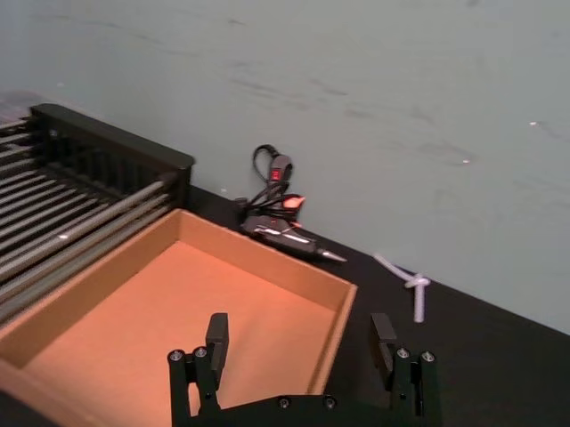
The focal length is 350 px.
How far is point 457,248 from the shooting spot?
1.278 feet

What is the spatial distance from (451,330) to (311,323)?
15.1 cm

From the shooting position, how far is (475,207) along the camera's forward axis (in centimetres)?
36.2

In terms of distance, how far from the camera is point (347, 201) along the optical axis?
0.415 m

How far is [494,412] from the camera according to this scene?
11.39 inches

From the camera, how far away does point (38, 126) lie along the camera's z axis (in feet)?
1.324

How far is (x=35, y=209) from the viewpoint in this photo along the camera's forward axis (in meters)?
0.366

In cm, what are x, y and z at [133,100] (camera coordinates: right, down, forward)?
(-20.9, -16.2, 47.4)

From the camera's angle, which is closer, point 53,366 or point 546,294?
point 53,366

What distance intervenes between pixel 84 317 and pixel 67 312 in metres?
0.021

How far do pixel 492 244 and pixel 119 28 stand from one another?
0.507 m

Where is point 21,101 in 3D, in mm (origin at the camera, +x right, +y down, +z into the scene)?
(-377, -166, 494)

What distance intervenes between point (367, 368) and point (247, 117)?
300mm

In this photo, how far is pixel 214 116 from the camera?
435mm

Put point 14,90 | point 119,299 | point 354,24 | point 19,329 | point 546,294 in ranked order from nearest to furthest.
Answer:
point 19,329, point 119,299, point 354,24, point 546,294, point 14,90

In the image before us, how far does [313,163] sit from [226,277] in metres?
0.164

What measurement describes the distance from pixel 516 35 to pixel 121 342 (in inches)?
16.04

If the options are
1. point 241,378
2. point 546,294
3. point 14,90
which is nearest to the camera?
point 241,378

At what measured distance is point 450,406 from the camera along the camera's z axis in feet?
0.936

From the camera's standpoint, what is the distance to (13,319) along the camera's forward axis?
229 mm

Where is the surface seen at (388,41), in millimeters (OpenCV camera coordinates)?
(95, -167, 327)

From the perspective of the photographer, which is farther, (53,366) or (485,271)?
(485,271)

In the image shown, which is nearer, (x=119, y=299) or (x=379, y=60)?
(x=119, y=299)
